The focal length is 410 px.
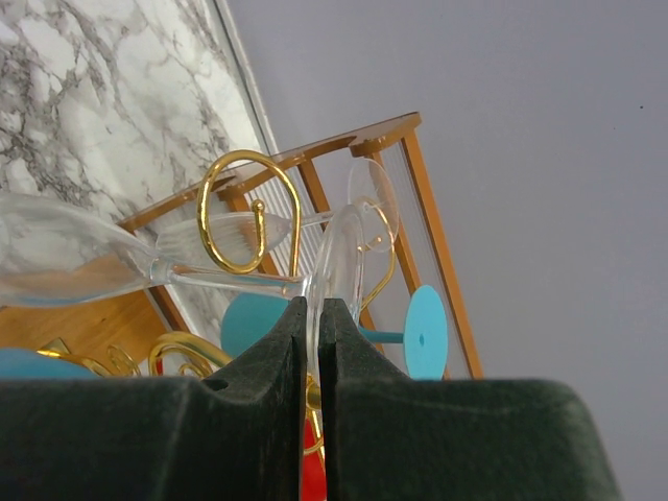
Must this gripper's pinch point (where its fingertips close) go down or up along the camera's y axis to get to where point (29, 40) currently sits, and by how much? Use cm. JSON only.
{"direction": "up", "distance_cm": 22.8}

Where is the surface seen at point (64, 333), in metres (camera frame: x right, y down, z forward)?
(-0.257, 0.077, 0.385)

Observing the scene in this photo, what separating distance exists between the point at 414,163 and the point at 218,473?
41.1 cm

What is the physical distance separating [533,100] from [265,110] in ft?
1.322

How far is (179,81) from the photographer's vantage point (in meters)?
0.542

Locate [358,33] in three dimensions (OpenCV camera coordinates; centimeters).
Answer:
(3.1, -29.7, 55.4)

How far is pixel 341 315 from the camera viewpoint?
0.392 ft

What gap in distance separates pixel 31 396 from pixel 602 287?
634mm

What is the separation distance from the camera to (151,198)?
0.495 meters

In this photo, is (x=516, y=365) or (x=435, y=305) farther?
(x=516, y=365)

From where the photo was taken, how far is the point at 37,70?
405 millimetres

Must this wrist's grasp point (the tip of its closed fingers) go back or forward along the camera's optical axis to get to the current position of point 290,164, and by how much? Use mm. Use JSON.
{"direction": "forward", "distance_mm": 285}

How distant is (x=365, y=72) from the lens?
0.572 meters

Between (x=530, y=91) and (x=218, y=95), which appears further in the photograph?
(x=218, y=95)

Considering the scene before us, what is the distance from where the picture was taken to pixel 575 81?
0.460 metres

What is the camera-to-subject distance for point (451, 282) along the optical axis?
474 mm

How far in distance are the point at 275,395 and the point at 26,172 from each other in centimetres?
44.4

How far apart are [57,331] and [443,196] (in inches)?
19.37

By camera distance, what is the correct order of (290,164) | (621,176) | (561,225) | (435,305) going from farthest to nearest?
(561,225)
(621,176)
(290,164)
(435,305)

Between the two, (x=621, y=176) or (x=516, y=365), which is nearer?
(x=621, y=176)

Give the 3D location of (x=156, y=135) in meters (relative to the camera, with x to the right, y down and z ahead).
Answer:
(-0.223, -0.145, 0.507)

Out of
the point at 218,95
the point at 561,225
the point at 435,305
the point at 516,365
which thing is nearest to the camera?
the point at 435,305

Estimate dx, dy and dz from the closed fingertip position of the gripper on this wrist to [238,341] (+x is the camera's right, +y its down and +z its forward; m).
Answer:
(-0.072, 0.054, 0.184)

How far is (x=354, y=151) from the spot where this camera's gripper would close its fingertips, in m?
0.225

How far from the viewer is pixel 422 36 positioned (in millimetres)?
518

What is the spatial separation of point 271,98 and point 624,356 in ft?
2.122

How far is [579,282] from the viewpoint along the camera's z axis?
55.2 cm
